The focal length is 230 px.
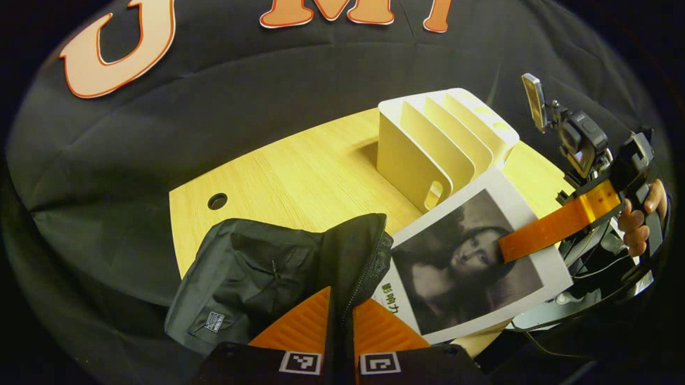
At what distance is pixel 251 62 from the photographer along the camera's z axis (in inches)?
15.09

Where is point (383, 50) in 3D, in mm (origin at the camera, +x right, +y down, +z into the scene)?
(127, -481, 540)

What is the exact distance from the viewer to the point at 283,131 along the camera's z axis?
2.031 ft

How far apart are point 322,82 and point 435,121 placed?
316mm

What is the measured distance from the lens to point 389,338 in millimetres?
80

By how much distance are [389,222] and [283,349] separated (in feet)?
1.349

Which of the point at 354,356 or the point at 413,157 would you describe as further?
the point at 413,157

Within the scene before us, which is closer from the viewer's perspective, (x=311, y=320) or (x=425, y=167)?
(x=311, y=320)

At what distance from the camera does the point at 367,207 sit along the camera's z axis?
1.605ft

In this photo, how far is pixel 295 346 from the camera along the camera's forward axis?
0.072 metres

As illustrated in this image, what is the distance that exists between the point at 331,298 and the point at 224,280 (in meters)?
0.271

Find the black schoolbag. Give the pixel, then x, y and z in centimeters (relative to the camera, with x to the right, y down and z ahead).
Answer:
(279,277), at (-9.6, 14.8, 31.4)

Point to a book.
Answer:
(472,263)

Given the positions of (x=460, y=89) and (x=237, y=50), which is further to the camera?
(x=460, y=89)

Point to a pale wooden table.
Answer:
[300, 171]

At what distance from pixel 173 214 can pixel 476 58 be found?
1.341 metres

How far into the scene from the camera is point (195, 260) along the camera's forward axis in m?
0.305

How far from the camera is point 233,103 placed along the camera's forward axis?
1.469 feet

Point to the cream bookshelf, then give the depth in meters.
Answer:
[441,143], 0.422 meters

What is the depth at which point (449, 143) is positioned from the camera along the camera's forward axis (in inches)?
15.86

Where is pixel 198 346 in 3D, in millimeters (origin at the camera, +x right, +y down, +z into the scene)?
(-214, 258, 207)
